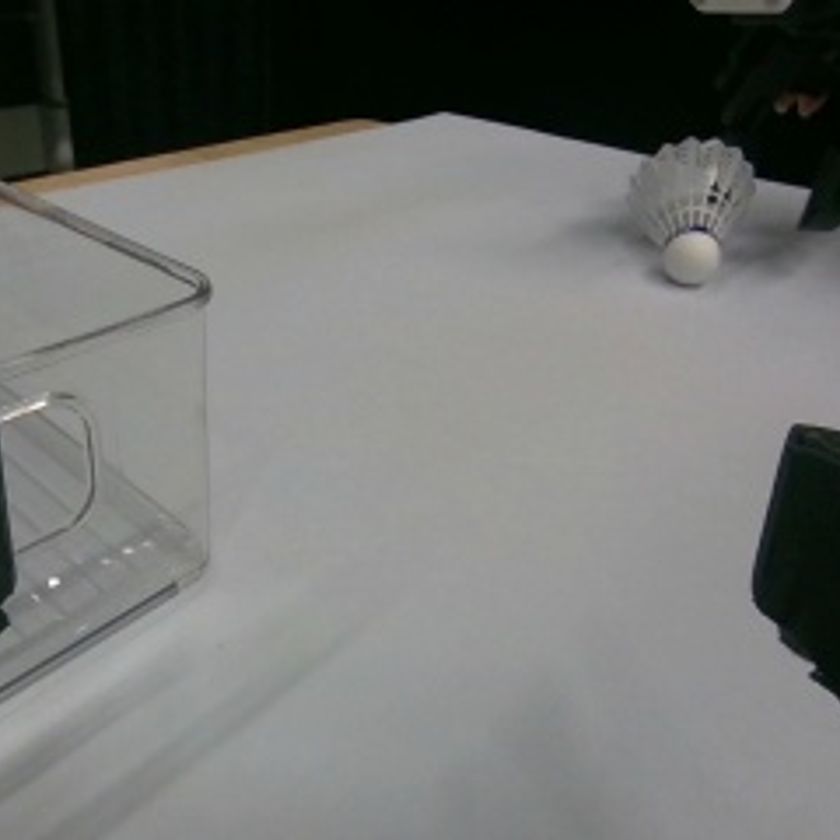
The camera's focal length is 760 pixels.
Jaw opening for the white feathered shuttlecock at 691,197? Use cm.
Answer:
6 cm
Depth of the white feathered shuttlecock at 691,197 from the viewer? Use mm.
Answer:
391 mm
